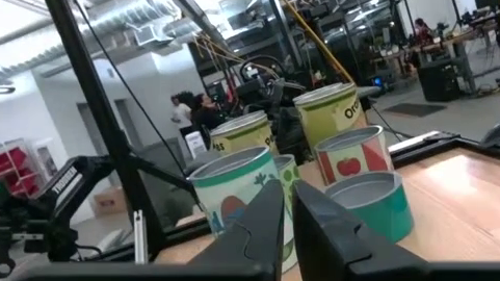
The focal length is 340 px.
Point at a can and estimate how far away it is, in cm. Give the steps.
Position in the image: (351, 153)
Edge pixels: (318, 162), (386, 146)
Size in the image = sqrt((386 - 318)^2 + (162 - 146)^2) = 70 px
Physical size ≈ 6.0 cm
Distance from the camera = focal length * physical size / size in the image = 340 * 6.0 / 70 = 29.1 cm
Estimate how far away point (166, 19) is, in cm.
531.1
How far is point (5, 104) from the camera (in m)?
5.15
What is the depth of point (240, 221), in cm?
7.8
